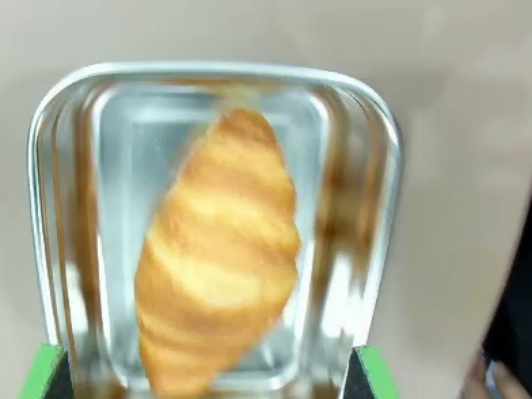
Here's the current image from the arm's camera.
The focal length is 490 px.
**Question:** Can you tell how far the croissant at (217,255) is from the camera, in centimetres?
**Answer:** 18.2 centimetres.

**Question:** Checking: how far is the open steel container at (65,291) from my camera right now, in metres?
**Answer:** 0.192 metres.

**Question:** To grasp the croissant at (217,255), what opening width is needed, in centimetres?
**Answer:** 6.3 centimetres.

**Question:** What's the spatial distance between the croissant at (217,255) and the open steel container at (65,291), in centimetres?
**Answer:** 6.4 centimetres.

